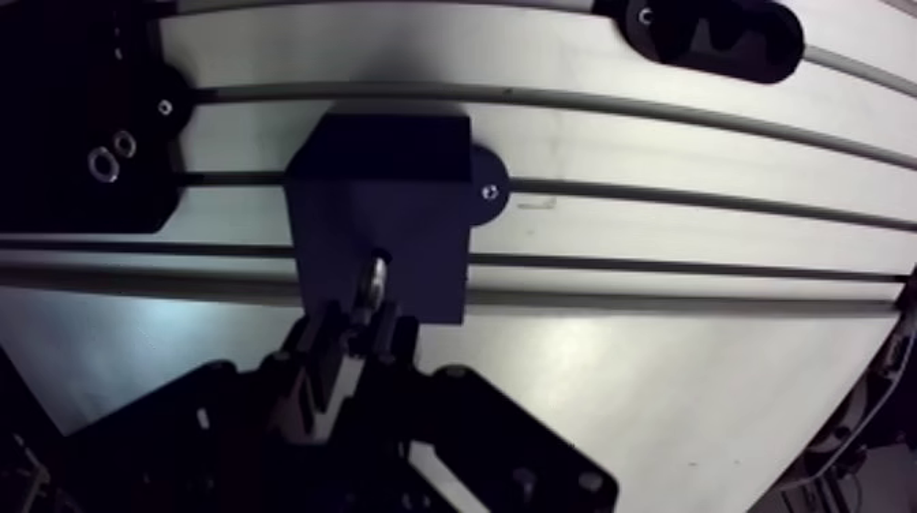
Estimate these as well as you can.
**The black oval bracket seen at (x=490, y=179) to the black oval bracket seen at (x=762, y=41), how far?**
151 mm

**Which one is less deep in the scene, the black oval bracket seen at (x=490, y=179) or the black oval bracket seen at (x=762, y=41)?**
the black oval bracket seen at (x=762, y=41)

